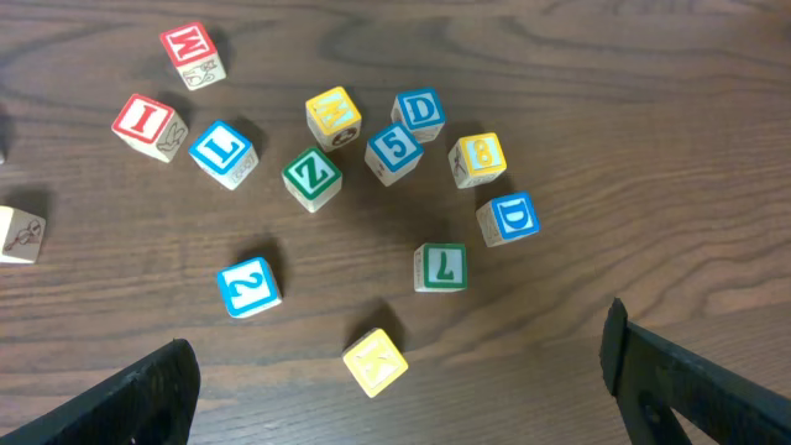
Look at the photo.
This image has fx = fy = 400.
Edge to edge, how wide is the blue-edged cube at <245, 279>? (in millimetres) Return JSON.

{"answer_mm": 32}

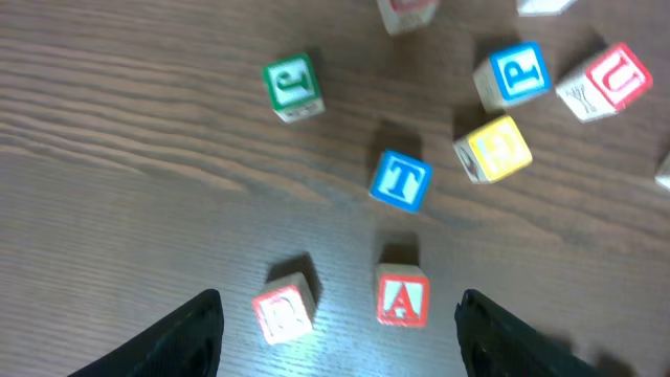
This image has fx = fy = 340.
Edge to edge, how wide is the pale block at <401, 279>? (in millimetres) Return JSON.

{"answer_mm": 32}

